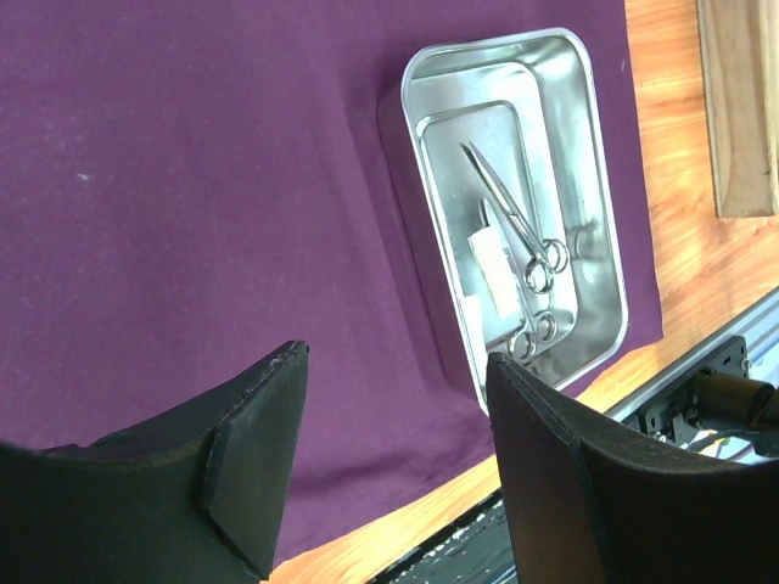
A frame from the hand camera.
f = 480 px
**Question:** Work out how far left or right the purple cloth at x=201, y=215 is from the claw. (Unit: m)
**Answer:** Left: 0.105 meters

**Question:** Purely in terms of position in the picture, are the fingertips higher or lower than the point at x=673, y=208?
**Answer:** Lower

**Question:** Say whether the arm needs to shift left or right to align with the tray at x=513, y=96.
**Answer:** Right

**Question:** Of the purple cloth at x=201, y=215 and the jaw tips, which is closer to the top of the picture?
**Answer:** The purple cloth at x=201, y=215

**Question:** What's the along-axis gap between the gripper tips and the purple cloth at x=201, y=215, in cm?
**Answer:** Around 11.0 centimeters

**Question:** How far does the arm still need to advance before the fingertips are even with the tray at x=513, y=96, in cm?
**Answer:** Around 25.7 centimeters

